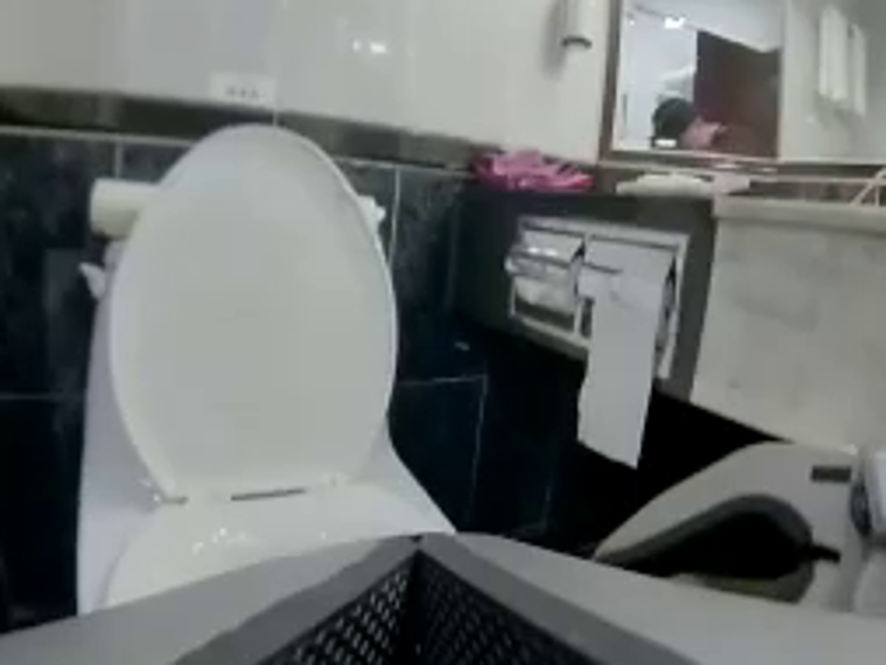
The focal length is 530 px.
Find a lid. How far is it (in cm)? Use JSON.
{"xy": [253, 306], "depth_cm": 63.2}
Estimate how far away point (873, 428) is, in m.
0.363
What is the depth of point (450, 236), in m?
1.000
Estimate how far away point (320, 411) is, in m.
0.655
